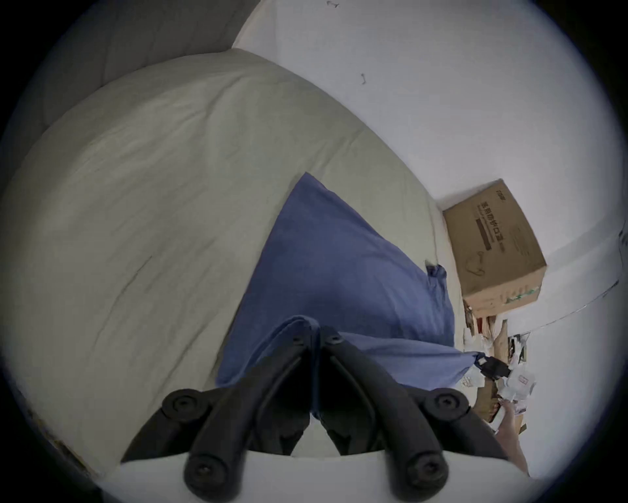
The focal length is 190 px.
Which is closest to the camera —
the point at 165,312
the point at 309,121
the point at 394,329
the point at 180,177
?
the point at 165,312

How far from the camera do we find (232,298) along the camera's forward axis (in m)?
0.17

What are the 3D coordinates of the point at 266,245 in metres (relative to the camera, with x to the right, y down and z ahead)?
(-0.057, -0.008, 0.217)

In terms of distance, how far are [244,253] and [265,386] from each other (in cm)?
16.1

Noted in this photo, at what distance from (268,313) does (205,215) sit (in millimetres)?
129

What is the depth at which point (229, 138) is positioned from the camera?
239mm

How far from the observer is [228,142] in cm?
23.6

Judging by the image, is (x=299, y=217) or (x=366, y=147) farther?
(x=366, y=147)

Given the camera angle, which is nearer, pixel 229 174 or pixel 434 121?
pixel 229 174

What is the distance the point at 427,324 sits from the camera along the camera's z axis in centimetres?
37.8

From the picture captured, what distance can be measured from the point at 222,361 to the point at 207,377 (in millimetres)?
23

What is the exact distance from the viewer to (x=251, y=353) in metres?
0.16

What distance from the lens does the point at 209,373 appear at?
0.431 ft

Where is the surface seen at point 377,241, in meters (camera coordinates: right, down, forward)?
(0.122, -0.021, 0.346)

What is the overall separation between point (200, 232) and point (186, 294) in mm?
67

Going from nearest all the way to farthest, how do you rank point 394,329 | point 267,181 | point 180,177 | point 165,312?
point 165,312 < point 180,177 < point 267,181 < point 394,329

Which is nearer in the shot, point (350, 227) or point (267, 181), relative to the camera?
point (267, 181)

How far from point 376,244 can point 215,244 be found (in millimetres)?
278

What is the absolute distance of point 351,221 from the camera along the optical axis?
0.33 metres

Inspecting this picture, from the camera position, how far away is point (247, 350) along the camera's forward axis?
6.31 inches

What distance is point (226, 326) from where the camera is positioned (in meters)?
0.16

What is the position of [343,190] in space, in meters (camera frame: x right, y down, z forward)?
(0.060, -0.127, 0.362)

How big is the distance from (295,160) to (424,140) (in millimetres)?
810
